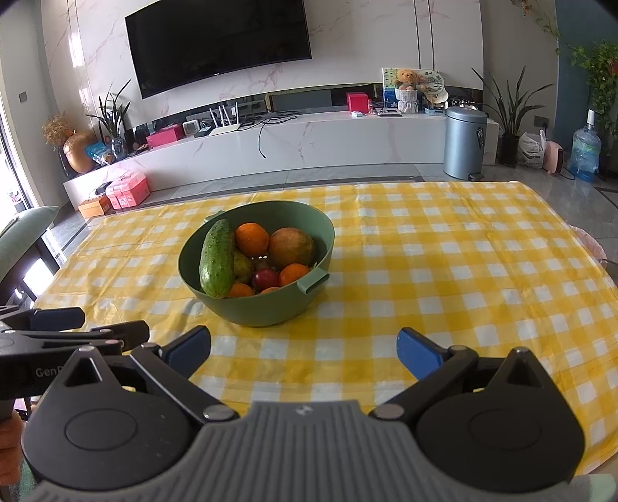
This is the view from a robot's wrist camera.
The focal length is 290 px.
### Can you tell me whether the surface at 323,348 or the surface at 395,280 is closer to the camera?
The surface at 323,348.

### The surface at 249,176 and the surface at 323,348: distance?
Roughly 5.3 ft.

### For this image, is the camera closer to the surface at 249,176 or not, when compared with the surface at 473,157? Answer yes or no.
No.

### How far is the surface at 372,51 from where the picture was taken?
Roughly 4.7 ft.

